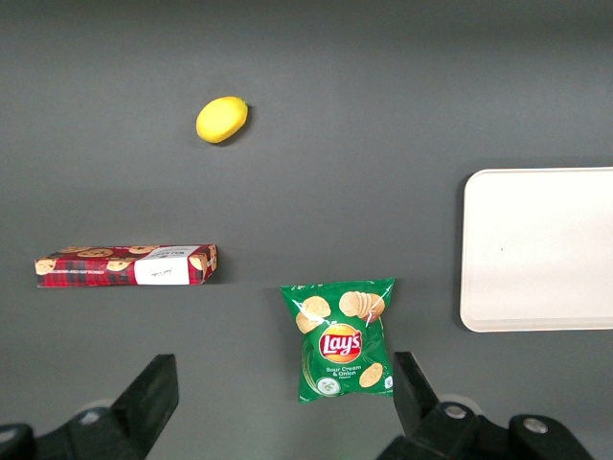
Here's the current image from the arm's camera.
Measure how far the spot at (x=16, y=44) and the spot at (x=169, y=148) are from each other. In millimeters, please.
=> That's roughly 266 mm.
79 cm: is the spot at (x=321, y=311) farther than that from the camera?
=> No.
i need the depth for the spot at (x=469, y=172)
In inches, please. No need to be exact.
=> Close to 23 in.
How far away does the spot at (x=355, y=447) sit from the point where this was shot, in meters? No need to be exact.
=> 0.65 m from the camera.
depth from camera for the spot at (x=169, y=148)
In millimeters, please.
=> 580 mm or so.
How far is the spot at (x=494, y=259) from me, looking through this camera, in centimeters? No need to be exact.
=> Maybe 61 cm.
